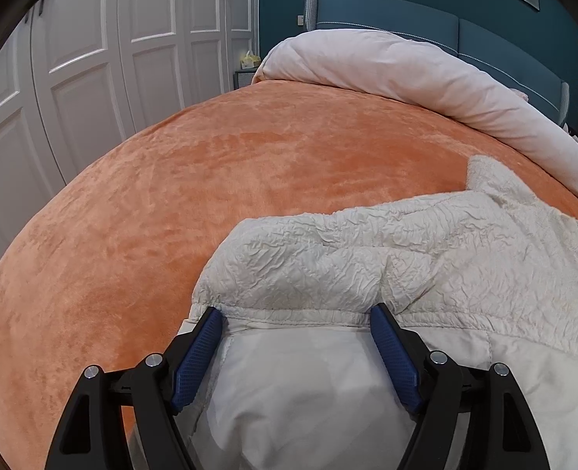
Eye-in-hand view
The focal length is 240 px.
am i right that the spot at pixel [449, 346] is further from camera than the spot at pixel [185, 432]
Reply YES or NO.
YES
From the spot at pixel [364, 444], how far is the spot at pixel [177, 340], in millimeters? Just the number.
83
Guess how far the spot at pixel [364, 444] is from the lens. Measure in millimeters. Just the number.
63
